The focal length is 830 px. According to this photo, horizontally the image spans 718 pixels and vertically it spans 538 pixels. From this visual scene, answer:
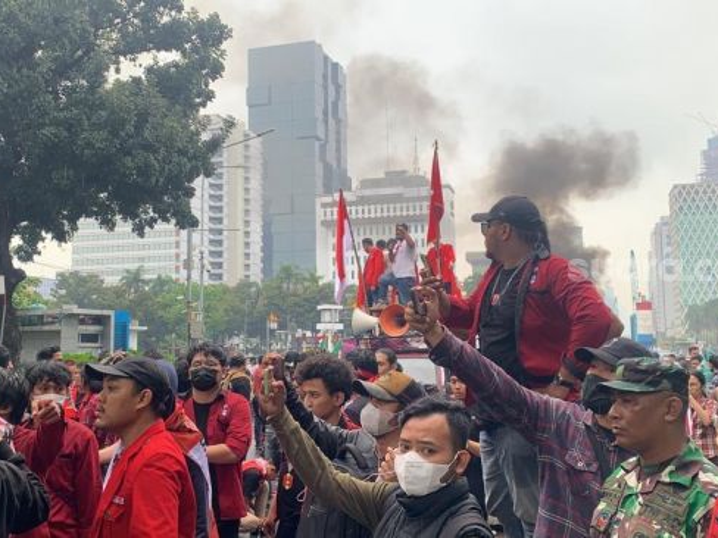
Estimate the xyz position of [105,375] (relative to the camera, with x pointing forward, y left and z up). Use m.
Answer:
(3.78, 1.18, -0.49)

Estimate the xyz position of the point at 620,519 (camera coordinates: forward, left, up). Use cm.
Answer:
(264, -82, -79)

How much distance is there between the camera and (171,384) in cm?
414

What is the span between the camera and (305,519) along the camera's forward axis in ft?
13.1

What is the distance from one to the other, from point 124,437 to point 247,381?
503cm

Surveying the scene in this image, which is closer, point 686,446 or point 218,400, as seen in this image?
point 686,446

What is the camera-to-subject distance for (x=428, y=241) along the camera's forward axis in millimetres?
8177

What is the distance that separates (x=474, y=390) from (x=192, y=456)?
1829mm

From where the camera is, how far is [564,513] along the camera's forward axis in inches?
132

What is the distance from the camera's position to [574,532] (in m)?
3.31

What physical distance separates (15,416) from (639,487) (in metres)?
3.25

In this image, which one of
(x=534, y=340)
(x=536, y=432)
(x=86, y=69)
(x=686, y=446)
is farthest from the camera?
(x=86, y=69)

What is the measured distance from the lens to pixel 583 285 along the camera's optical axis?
3.93 m

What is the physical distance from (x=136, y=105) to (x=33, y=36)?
9.16ft

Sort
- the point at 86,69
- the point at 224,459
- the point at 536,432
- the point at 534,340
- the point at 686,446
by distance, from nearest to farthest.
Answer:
the point at 686,446, the point at 536,432, the point at 534,340, the point at 224,459, the point at 86,69

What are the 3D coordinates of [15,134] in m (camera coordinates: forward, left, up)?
(18.92, 7.99, 3.13)

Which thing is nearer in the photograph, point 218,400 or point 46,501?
point 46,501

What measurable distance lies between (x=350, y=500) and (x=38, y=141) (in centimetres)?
1705

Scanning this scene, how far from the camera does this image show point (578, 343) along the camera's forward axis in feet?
12.4

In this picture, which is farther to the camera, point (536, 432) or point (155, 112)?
point (155, 112)

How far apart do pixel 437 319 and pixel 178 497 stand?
1400 millimetres

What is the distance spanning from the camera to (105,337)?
21658mm

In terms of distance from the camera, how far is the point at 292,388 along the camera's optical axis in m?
4.05
